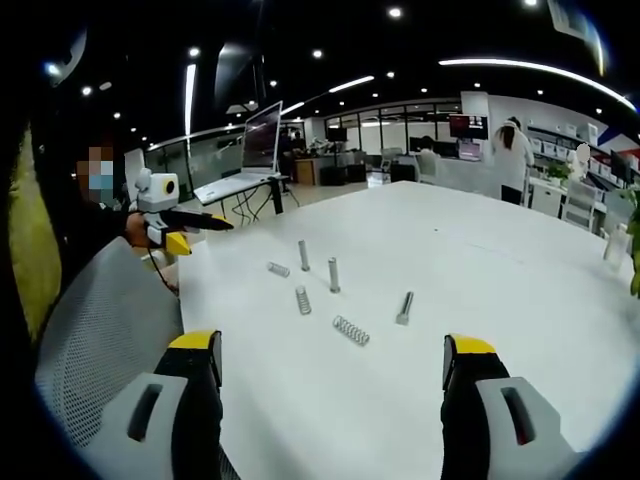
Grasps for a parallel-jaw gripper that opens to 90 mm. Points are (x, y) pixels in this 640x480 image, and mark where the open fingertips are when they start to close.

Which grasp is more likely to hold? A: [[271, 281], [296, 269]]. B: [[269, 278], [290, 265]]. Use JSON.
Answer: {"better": "B", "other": "blocked"}

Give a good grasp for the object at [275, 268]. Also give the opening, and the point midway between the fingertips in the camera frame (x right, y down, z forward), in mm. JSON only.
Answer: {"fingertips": [[266, 277], [289, 265]], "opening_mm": 55, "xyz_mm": [-96, 51, 396]}

